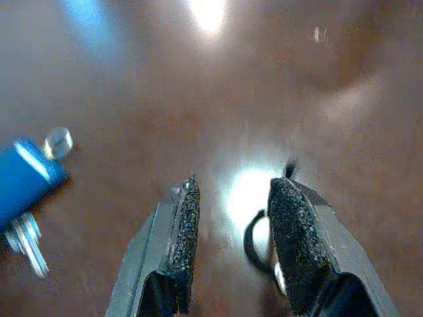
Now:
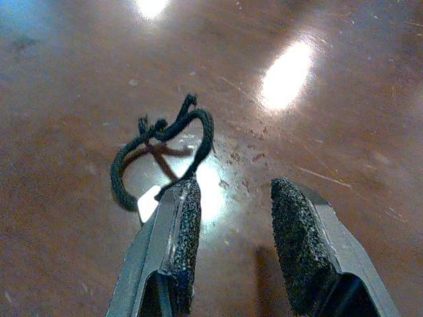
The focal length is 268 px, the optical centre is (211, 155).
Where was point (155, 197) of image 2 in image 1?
hidden
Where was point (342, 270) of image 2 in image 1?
on the gripper
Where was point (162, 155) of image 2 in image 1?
hidden
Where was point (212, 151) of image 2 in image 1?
moved
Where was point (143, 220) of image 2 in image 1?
hidden
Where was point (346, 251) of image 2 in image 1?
on the gripper
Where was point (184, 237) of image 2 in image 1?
on the gripper
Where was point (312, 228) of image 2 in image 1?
on the gripper
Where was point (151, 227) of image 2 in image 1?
on the gripper
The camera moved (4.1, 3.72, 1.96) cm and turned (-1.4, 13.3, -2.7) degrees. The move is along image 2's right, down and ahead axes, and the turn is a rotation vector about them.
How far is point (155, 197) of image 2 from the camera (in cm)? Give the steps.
In image 1: hidden, so can't triangulate
Depth by eye ≈ 13.2 cm
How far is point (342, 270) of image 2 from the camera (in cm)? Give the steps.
In image 1: it moves with the camera, so can't triangulate
Depth by eye ≈ 6.4 cm
